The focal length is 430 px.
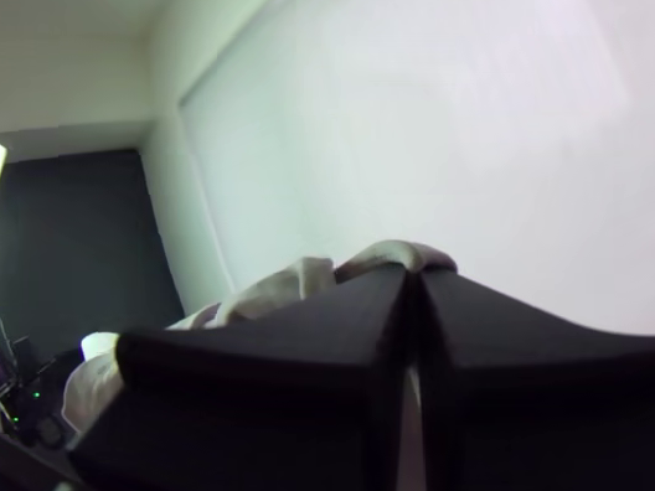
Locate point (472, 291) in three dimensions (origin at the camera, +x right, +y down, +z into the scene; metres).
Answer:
(0.026, 0.009, 0.075)

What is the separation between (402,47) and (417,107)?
114 mm

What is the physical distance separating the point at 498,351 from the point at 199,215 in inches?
58.93

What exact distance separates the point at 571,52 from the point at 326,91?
0.509 meters

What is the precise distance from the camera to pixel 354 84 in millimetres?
801

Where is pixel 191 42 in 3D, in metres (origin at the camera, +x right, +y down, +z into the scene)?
(-0.455, -0.605, 1.189)

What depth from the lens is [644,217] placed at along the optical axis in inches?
19.89

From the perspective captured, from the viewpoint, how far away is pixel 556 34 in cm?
50.0

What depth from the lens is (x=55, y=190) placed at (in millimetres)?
1608

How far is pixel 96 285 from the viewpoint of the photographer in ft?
5.612

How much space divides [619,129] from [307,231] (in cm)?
73.0

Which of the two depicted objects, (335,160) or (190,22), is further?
(190,22)

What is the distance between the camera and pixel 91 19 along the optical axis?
3.934 ft

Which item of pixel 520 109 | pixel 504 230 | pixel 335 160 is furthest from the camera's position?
pixel 335 160

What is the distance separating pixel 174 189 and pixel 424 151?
1.147 m

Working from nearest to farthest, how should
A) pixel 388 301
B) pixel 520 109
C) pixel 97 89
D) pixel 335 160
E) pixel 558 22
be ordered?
pixel 388 301 < pixel 558 22 < pixel 520 109 < pixel 335 160 < pixel 97 89

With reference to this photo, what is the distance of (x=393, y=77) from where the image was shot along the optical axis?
72.8cm

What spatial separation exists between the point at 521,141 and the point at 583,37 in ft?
0.636

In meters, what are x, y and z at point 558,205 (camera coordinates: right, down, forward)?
(0.358, -0.054, 0.595)

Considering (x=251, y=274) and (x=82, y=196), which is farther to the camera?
(x=82, y=196)

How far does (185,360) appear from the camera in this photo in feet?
0.143

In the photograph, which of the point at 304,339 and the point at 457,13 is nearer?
the point at 304,339

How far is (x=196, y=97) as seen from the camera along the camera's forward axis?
1.276m
